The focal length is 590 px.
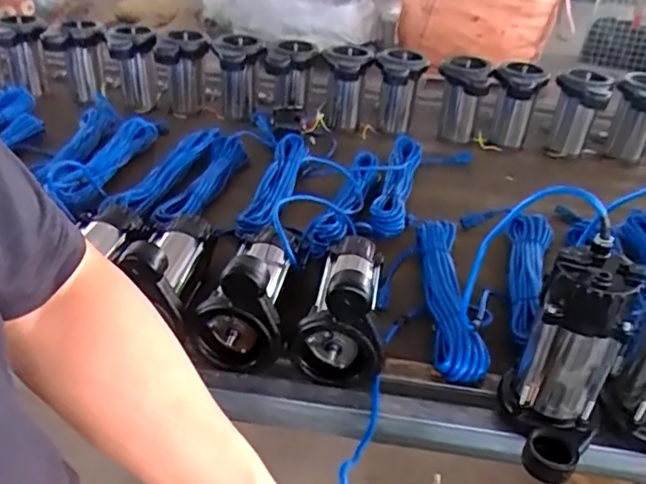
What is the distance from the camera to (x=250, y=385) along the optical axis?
0.782 metres

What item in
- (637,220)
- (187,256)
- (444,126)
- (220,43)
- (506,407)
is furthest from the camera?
(444,126)

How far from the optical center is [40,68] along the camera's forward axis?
5.171ft

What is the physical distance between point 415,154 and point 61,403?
3.384ft

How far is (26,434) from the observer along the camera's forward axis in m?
0.307

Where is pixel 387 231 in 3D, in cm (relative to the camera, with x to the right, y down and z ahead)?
(11.5, -1.9, 105.0)

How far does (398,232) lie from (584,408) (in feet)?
1.468

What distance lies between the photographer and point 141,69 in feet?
5.038

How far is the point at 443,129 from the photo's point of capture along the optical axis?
5.054 feet

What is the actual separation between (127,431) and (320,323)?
35.5 cm

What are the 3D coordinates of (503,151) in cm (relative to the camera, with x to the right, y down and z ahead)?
(43.4, -21.8, 142.3)

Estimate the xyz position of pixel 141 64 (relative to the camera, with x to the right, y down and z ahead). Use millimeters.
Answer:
(-469, -462, 1532)

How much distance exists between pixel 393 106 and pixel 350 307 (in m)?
0.970

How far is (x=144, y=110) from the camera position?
1525 millimetres

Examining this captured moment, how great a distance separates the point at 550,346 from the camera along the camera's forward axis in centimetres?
66.7

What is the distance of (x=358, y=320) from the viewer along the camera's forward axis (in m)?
0.720

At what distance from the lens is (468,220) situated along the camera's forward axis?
3.702 ft

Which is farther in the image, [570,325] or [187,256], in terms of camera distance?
[187,256]

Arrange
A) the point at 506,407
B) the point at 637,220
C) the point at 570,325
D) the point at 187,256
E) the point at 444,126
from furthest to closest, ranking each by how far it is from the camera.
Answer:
the point at 444,126 → the point at 637,220 → the point at 187,256 → the point at 506,407 → the point at 570,325

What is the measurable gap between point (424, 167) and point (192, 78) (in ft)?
2.045

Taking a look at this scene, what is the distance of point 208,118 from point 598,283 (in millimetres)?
1097

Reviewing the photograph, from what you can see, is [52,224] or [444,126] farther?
[444,126]

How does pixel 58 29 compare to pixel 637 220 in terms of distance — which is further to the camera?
pixel 58 29
